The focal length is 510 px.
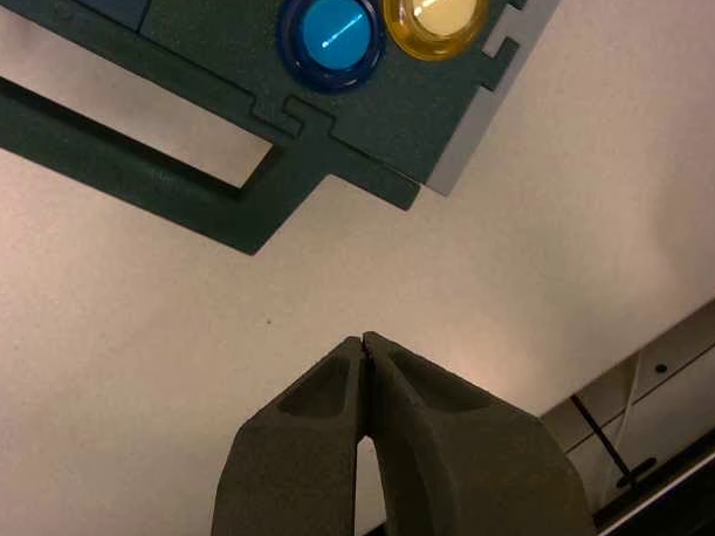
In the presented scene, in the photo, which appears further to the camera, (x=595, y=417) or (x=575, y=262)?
(x=595, y=417)

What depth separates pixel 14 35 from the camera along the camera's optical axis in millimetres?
206

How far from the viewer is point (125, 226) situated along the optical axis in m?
0.241

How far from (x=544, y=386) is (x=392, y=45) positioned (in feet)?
0.830

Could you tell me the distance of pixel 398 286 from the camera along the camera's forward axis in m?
0.284

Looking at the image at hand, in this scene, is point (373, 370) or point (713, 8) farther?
point (713, 8)

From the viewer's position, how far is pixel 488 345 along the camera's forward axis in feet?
1.023

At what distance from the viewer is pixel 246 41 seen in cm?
14.7

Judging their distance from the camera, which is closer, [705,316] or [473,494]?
[473,494]

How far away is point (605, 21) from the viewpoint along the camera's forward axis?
0.850ft

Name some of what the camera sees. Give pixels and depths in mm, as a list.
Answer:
- dark teal loop handle [84,137]: 145 mm

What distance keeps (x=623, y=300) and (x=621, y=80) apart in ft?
0.431

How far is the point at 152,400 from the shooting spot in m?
0.276

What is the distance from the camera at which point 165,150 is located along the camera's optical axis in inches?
9.25

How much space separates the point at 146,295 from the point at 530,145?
215 mm

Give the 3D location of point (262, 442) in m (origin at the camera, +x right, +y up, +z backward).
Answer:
(-0.015, -0.027, -0.078)

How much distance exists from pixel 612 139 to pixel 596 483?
34.2 centimetres

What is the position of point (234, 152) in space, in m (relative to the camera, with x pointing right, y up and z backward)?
(-0.060, 0.056, -0.242)
